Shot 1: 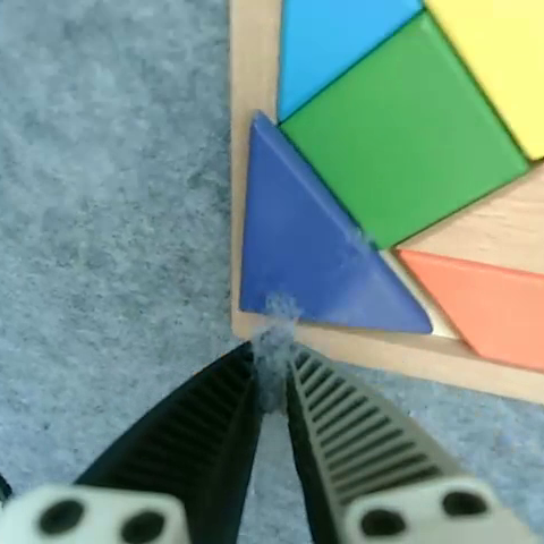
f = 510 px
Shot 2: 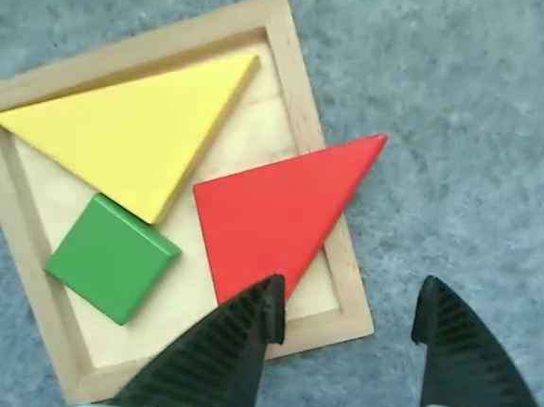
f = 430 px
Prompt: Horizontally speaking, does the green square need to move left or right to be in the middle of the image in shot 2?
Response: Right.

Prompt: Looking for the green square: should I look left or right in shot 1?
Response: Right.

